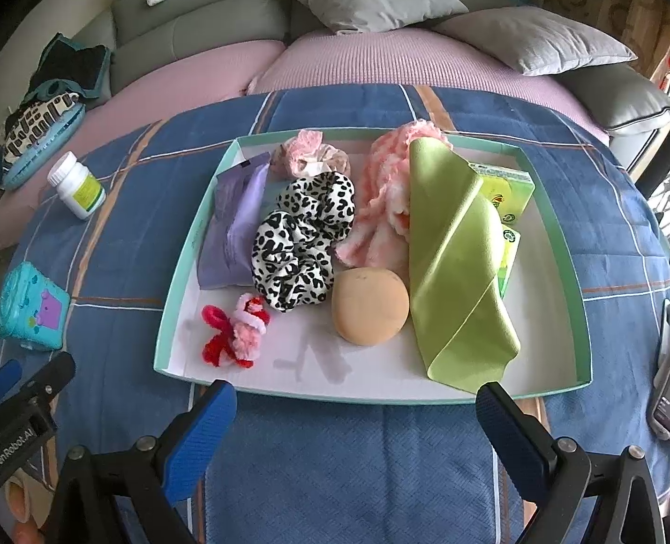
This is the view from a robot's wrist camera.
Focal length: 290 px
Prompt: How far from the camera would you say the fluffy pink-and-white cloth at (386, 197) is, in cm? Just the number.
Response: 18.8

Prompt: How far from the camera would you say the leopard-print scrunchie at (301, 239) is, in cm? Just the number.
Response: 18.4

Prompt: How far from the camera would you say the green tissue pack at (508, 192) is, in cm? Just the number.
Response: 18.2

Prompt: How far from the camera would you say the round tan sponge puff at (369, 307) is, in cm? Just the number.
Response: 17.0

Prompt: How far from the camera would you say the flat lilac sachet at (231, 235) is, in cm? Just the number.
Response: 18.7

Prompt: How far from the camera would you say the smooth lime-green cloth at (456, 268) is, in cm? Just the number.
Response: 16.1

